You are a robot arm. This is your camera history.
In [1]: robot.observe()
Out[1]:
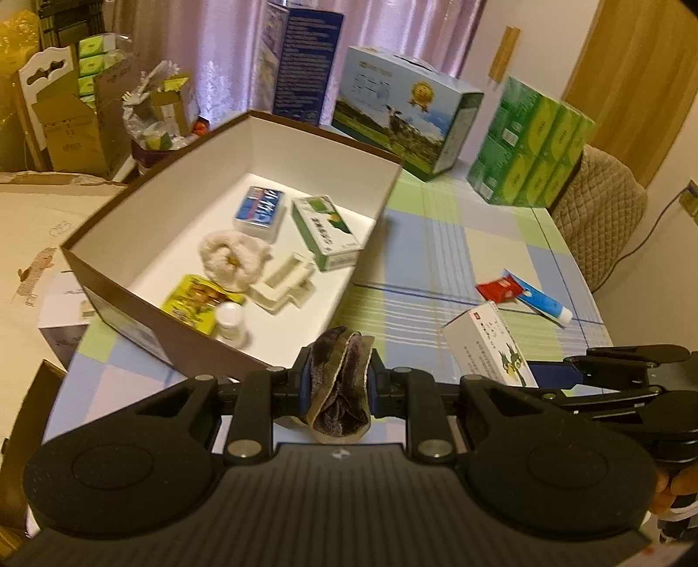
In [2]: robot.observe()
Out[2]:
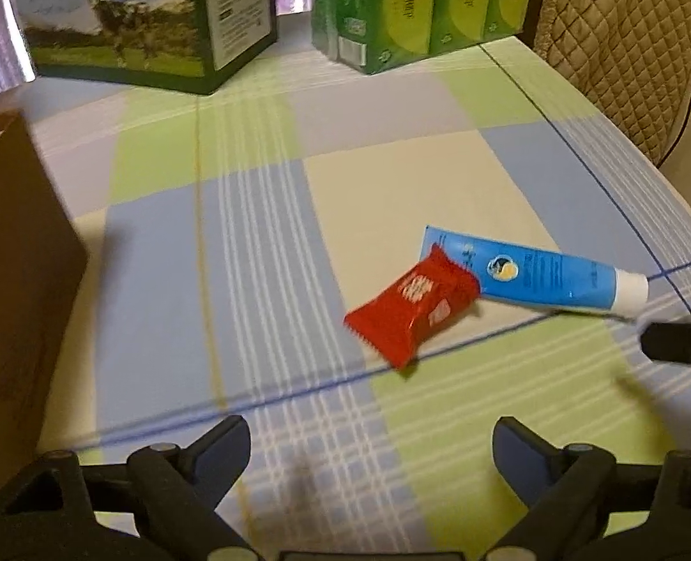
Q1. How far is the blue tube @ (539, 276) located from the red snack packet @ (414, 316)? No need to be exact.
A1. approx 9 cm

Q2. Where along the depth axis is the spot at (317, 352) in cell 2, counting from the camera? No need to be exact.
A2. Roughly 25 cm from the viewpoint.

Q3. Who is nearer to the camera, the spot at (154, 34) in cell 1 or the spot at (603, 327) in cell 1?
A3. Looks like the spot at (603, 327) in cell 1.

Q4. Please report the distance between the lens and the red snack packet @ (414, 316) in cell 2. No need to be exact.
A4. Somewhere near 23 cm.

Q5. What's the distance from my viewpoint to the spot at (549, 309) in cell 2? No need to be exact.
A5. 26 cm, roughly.

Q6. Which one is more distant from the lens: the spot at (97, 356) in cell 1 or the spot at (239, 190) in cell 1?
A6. The spot at (239, 190) in cell 1 is the more distant one.

